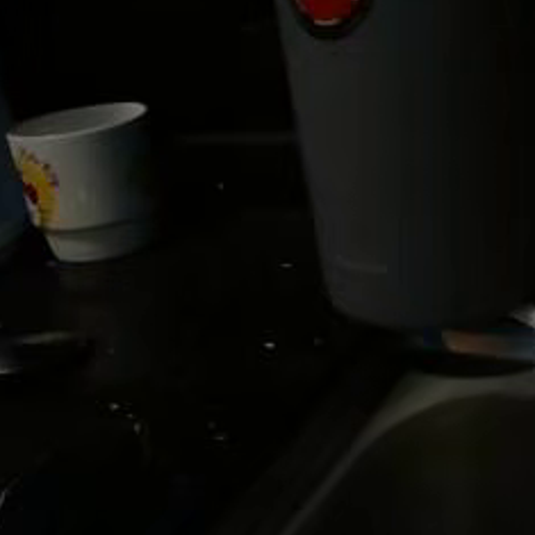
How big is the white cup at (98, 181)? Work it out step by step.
Physical size ≈ 7.5 cm
Endpoints: (27, 194), (150, 173)
Apparent size = √((150 − 27)² + (194 − 173)²) = 125 px
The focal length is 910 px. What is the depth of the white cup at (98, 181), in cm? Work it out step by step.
Depth = focal length × physical size / apparent size = 910 × 7.5 / 125 = 54.6 cm
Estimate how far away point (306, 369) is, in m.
0.414
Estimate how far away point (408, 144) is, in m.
0.387
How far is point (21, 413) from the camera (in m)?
0.400
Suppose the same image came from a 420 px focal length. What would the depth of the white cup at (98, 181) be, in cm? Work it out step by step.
Depth = focal length × physical size / apparent size = 420 × 7.5 / 125 = 25.2 cm
